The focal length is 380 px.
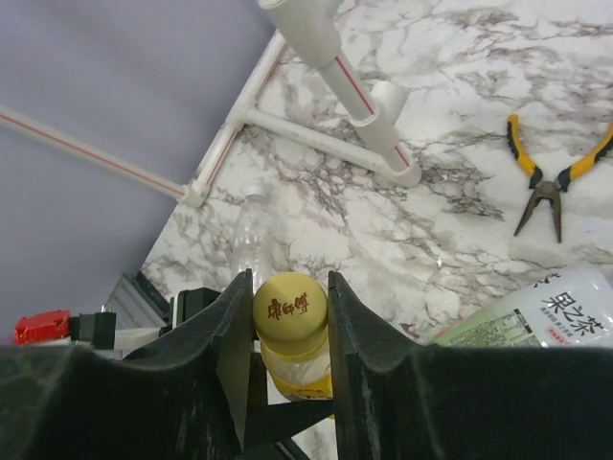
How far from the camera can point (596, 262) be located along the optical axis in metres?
0.38

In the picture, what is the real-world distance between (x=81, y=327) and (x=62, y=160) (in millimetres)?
576

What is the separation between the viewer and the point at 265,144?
675 millimetres

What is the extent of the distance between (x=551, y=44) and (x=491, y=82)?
0.253ft

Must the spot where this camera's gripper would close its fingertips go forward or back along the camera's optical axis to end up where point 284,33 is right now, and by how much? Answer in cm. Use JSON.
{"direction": "forward", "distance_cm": 11.1}

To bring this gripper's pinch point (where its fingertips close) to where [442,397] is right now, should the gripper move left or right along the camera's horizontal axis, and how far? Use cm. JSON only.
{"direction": "right", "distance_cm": 1.7}

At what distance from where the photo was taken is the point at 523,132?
0.45 m

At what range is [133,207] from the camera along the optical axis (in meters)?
0.74

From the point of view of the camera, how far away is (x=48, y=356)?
0.04 metres

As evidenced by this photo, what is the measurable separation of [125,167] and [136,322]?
1.038 ft

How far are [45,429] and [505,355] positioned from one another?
0.04 meters

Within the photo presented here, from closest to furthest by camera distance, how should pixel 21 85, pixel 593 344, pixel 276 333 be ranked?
pixel 276 333 < pixel 593 344 < pixel 21 85

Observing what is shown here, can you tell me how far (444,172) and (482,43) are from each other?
0.19 metres

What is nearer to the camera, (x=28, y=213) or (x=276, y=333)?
(x=276, y=333)

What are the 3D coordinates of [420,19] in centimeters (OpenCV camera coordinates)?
(17.2, -32.9, 57.5)

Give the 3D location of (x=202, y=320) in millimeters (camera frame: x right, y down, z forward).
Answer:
(-27, 22, 96)

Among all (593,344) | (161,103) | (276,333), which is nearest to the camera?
(276,333)

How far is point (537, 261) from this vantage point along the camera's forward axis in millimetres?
406

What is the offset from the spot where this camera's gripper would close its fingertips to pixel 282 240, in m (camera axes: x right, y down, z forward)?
(-0.038, -0.008, 0.447)

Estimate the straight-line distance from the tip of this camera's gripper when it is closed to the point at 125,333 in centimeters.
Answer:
9.6

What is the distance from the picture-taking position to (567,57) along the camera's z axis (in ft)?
1.47

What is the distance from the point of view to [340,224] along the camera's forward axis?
0.55 meters

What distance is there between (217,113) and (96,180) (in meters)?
0.27

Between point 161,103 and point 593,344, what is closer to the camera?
point 593,344

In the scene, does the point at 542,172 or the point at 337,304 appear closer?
the point at 337,304

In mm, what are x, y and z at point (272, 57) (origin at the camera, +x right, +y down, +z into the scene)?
(-69, -326, 698)

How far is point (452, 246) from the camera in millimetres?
457
